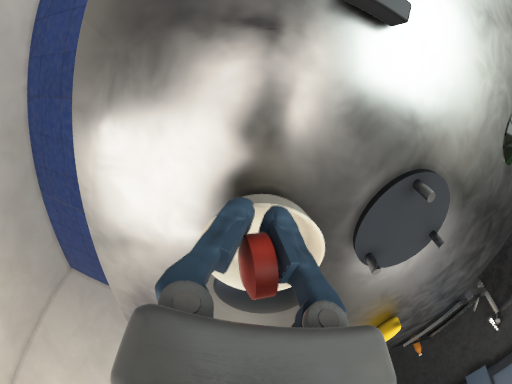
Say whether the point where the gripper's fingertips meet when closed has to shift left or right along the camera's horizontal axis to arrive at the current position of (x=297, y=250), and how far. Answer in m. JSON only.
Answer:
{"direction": "right", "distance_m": 0.019}

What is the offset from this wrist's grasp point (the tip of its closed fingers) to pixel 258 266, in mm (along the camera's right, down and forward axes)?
(1, 19, -31)

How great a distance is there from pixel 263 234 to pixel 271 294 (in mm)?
31

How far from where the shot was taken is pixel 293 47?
130 millimetres

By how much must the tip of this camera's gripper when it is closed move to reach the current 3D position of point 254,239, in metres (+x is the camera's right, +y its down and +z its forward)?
(-0.001, 0.009, -0.021)

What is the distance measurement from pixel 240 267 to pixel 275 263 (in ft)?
0.085

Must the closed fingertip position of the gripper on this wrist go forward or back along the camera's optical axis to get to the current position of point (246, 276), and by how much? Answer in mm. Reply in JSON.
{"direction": "back", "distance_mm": 27}

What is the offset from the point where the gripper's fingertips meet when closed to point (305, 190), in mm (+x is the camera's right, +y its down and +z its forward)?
(46, -16, 71)

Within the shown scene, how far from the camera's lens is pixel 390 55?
0.125 m

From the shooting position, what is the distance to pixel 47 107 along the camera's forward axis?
84.9 cm

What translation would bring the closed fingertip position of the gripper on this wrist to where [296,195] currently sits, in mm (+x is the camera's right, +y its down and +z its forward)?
(38, -11, 73)

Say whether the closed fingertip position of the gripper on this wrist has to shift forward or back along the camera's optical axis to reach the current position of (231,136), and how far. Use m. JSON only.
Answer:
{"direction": "forward", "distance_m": 0.045}

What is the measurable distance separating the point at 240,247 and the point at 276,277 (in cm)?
2.5

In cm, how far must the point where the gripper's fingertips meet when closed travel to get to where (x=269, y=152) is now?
7.2

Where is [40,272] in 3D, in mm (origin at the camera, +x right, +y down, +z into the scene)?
(-2192, 819, 1190)

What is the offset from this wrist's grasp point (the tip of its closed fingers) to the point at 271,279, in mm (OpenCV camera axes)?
(7, 26, -31)

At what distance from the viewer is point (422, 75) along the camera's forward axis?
129 mm

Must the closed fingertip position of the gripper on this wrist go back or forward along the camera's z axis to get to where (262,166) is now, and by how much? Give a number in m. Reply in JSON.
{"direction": "forward", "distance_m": 0.059}

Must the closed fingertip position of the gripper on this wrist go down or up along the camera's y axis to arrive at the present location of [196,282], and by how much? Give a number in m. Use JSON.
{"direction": "down", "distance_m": 0.017}

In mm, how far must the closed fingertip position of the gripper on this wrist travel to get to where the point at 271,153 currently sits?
72
